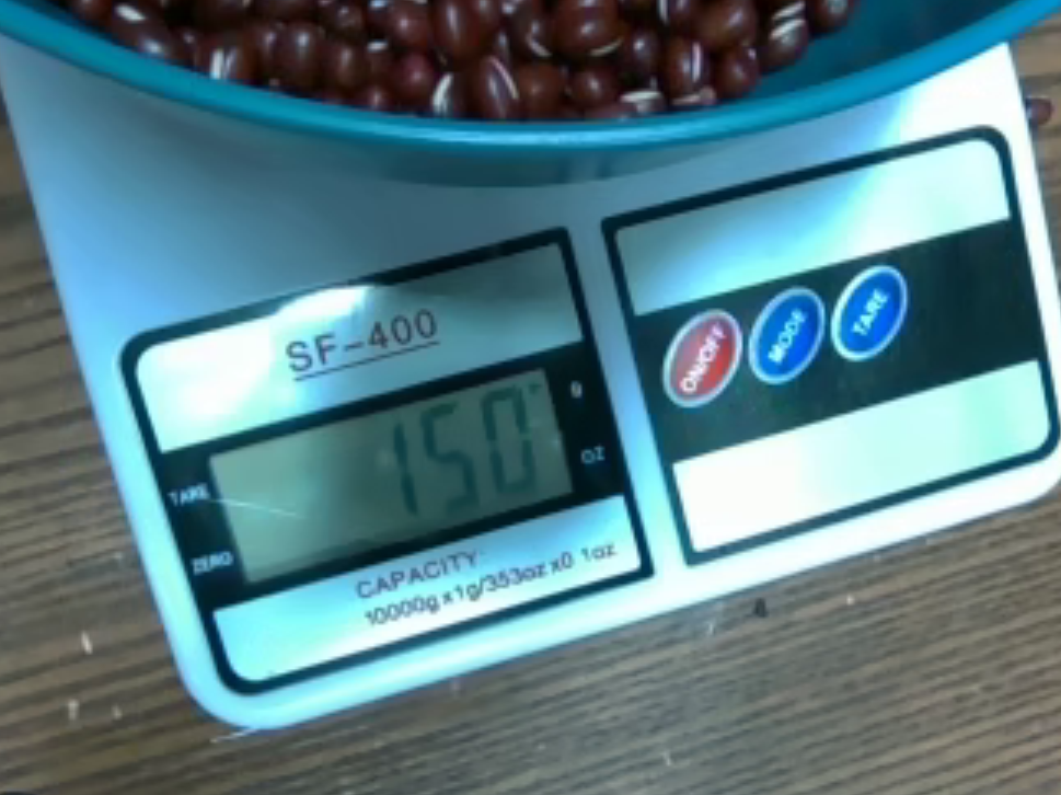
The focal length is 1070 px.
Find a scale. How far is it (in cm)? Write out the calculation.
Position in the image: (500, 415)
Edge pixels: (91, 395), (1027, 129)
Span in pixels = √((1027 − 91)² + (395 − 129)²) = 973 px
Real span ≈ 15.1 cm
Distance from the camera = focal length × real span ÷ span in pixels = 1070 × 15.1 ÷ 973 = 16.6 cm
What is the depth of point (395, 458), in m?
0.162
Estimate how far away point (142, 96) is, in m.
0.152
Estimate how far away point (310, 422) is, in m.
0.159
